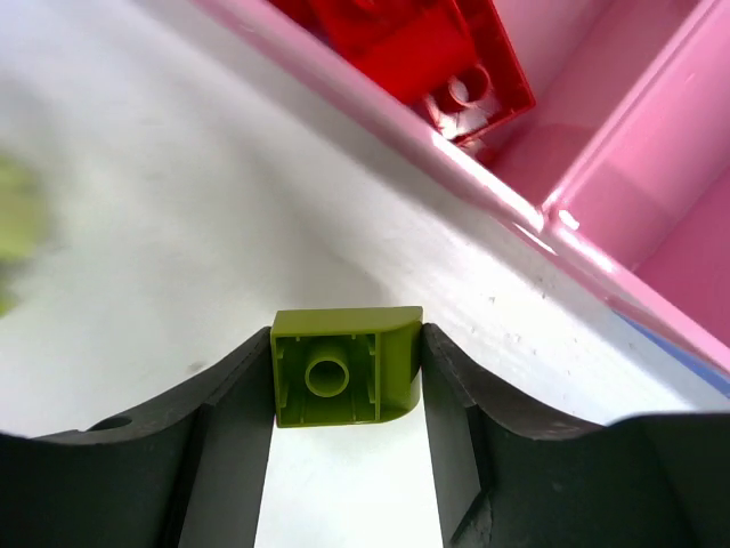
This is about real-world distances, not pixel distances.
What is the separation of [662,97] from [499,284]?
90 mm

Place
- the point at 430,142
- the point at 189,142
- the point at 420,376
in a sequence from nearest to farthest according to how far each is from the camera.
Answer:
1. the point at 430,142
2. the point at 420,376
3. the point at 189,142

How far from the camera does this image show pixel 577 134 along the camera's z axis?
0.109 meters

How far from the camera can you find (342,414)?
5.34 inches

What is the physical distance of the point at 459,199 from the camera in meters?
0.173

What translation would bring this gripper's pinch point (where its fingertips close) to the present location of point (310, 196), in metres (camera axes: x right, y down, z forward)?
(-0.016, -0.050, 0.023)

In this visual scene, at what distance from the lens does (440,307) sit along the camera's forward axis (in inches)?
7.23

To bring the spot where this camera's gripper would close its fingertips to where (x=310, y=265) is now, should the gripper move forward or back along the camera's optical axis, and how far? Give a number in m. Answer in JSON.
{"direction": "forward", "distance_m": 0.029}

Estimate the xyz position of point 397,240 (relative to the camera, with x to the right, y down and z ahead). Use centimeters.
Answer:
(1.2, -1.4, 17.7)

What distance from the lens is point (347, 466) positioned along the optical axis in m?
0.200

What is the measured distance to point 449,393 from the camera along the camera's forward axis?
9.1cm

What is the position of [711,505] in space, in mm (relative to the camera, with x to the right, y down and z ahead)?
(23, 15, 30)

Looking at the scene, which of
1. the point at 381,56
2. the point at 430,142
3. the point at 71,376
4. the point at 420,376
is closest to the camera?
the point at 430,142

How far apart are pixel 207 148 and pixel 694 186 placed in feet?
0.605

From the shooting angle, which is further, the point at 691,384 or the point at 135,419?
the point at 691,384

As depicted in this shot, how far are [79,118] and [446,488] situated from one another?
6.88 inches

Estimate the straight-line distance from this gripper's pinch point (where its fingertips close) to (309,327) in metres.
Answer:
0.022

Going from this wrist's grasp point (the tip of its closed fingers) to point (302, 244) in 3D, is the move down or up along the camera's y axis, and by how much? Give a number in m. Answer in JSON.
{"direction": "up", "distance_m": 0.032}

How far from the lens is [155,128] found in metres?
0.165

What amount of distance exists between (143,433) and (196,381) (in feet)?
0.101

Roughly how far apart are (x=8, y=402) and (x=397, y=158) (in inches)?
7.59

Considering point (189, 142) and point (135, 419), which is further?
point (189, 142)

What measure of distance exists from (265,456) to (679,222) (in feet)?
0.561

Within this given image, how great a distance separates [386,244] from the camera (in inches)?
6.97

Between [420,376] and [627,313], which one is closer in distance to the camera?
[420,376]

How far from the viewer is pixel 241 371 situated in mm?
102

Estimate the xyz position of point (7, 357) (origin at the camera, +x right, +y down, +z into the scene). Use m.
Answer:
(-0.150, 0.034, 0.186)
